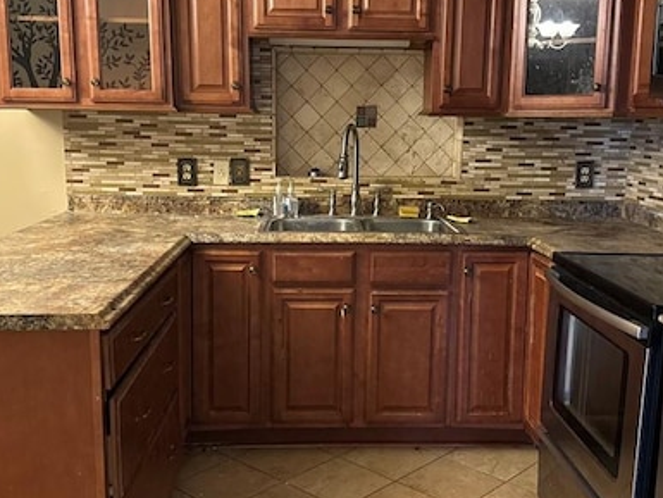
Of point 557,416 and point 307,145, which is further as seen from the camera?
point 307,145

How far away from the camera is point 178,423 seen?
2567 millimetres

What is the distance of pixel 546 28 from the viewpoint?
2.82 m

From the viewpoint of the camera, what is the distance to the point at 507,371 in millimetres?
2871

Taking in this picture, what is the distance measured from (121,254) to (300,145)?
4.10ft

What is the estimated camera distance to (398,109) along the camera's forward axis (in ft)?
10.7

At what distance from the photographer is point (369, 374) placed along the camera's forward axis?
287 cm

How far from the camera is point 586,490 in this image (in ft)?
6.63

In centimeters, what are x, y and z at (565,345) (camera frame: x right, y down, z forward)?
(74, 31, 224)

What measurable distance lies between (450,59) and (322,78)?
62 centimetres

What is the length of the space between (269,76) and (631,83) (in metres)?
1.51

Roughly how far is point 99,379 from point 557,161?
2421 mm

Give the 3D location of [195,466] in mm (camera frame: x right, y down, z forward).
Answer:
(-531, 848, 2783)

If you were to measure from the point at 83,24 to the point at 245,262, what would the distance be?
1.14m

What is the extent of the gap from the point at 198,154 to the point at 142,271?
132cm

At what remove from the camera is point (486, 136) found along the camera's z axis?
327cm

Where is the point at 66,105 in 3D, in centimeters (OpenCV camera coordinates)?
(-107, -58, 288)

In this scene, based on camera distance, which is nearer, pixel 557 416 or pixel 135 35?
pixel 557 416

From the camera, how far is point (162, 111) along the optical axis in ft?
9.56

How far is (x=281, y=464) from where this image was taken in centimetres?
280
